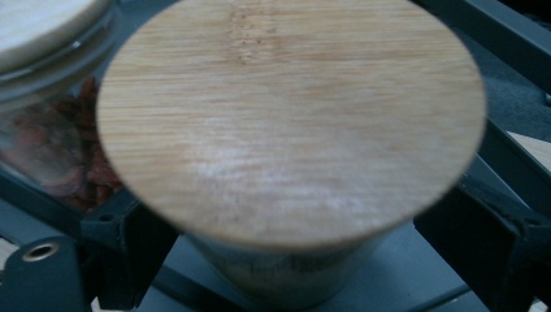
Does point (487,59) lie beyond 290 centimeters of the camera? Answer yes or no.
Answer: No
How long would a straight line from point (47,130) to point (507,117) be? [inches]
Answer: Roughly 51.6 inches
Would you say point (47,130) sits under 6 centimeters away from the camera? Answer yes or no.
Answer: No
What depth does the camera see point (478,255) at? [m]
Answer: Roughly 0.069 meters
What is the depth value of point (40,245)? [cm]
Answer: Roughly 6.1 centimeters
